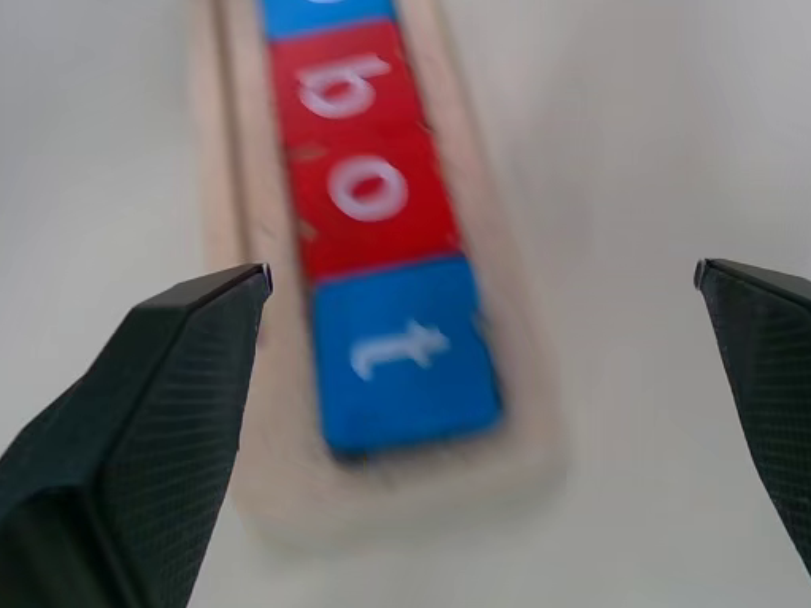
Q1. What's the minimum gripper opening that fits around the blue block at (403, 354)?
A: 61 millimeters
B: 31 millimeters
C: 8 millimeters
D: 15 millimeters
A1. B

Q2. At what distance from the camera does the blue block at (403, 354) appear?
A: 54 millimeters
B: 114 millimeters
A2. B

